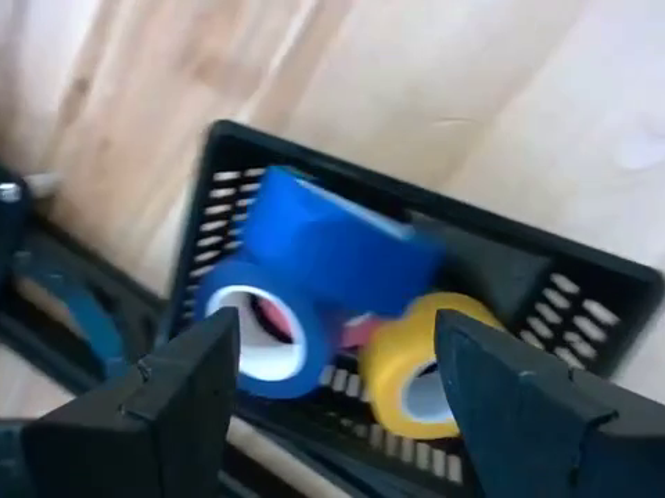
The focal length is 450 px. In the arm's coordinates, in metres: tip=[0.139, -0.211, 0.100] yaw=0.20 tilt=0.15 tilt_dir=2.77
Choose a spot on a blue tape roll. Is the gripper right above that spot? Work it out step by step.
Blue tape roll: at (356, 256)
Going straight down, the gripper lands at: (340, 289)
Gap right in the image ~ 0.005 m
Gap up in the image ~ 0.011 m
Image right, in the arm's axes = (cos(yaw), sin(yaw)) = (cos(0.20), sin(0.20)) = (0.980, 0.199)
Image up, in the arm's axes = (-sin(yaw), cos(yaw)) = (-0.199, 0.980)
Move = gap right * image right + gap up * image up = 0.005 * (0.980, 0.199) + 0.011 * (-0.199, 0.980) = (0.003, 0.012) m
Goal = tip + move = (0.139, -0.211) + (0.003, 0.012) = (0.142, -0.199) m
Distance to move = sqrt(0.003**2 + 0.012**2) = 0.012 m
Lined up (within 0.02 m)? 0.012 < 0.02, so yes
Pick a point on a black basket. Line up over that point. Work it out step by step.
Black basket: at (572, 298)
Going straight down, the gripper lands at: (340, 289)
Gap right in the image ~ 0.088 m
Gap up in the image ~ -0.015 m
Image right, in the arm's axes = (cos(yaw), sin(yaw)) = (cos(0.20), sin(0.20)) = (0.980, 0.199)
Image up, in the arm's axes = (-sin(yaw), cos(yaw)) = (-0.199, 0.980)
Move = gap right * image right + gap up * image up = 0.088 * (0.980, 0.199) + (-0.015) * (-0.199, 0.980) = (0.089, 0.003) m
Goal = tip + move = (0.139, -0.211) + (0.089, 0.003) = (0.228, -0.208) m
Distance to move = sqrt(0.089**2 + 0.003**2) = 0.089 m
Lined up to begin with (within 0.02 m)? 0.089 >= 0.02, so no
